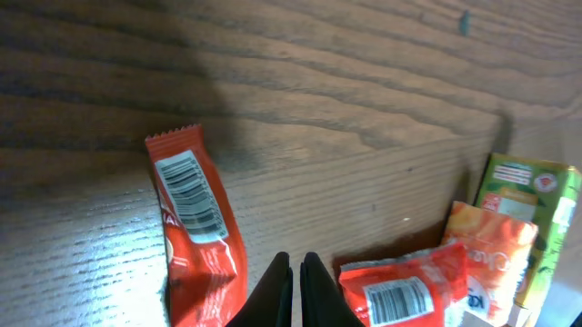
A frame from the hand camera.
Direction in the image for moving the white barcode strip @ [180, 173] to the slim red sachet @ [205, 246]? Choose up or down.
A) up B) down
B)
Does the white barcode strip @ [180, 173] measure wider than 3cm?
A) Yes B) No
B)
